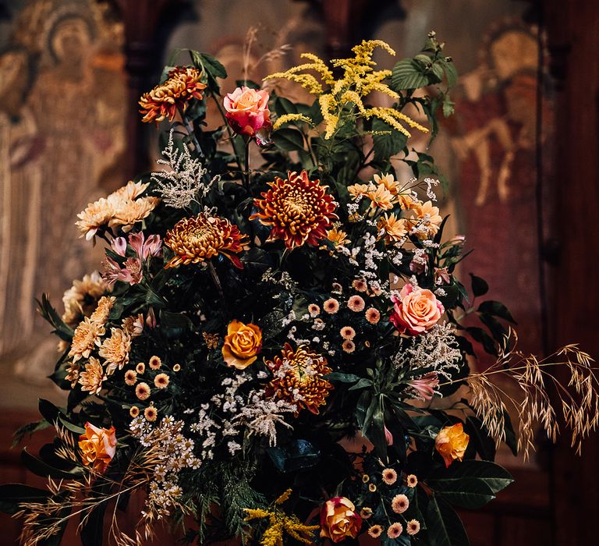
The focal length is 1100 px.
Say the depth of the green leaf located at 469,482. Report lengths in feet. Round it. Answer in JSON.
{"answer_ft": 4}
Am I right that the rust colored chrysanthemum located at 296,210 is wider than 0.2 ft? Answer in JSON.
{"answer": true}
With the gripper opened to 0.1 ft, will the green leaf located at 469,482 fit between the fingers? Answer in JSON.
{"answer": false}
Estimate how far from the lens the rust colored chrysanthemum located at 296,210 is. Report lengths in feet. Round it. Answer in JSON.
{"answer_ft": 4}
